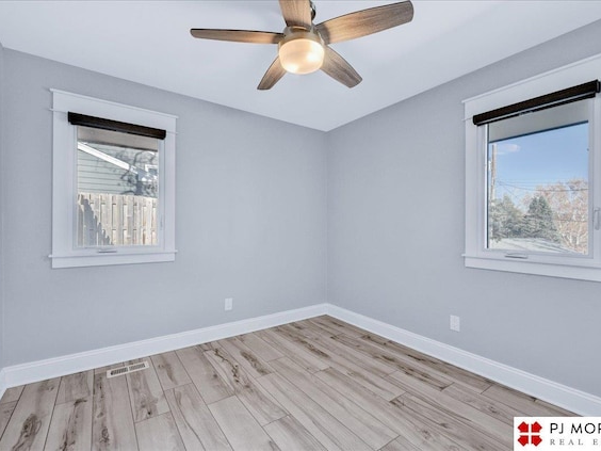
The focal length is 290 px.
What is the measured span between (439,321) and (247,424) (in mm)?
1875

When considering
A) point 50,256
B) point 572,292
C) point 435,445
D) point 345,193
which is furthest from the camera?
point 345,193

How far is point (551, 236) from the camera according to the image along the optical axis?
210cm

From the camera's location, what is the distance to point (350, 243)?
146 inches

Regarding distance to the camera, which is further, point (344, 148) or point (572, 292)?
point (344, 148)

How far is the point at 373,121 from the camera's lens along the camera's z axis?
11.1 feet

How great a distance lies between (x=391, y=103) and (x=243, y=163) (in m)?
1.74

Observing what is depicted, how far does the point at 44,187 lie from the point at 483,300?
3643 mm

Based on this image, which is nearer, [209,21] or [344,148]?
[209,21]

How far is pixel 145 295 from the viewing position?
2769mm

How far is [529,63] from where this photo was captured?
7.08ft

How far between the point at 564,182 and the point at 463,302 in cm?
118

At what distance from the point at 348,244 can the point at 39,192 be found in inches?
120

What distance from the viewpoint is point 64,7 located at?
1.83 meters

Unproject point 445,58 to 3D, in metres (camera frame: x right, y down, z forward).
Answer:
(1.13, -1.30, 2.28)

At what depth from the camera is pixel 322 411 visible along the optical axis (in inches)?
77.5

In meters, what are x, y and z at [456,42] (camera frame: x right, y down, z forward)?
(1.11, -1.31, 2.08)

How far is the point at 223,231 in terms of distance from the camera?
3.23 meters

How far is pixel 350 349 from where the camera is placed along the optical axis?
2.91m

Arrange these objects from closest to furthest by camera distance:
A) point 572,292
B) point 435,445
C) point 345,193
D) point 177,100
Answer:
point 435,445 < point 572,292 < point 177,100 < point 345,193

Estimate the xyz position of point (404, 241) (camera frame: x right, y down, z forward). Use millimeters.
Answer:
(1080, 165, 3044)

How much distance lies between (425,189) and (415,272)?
2.72 feet

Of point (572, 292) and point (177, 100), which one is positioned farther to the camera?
point (177, 100)
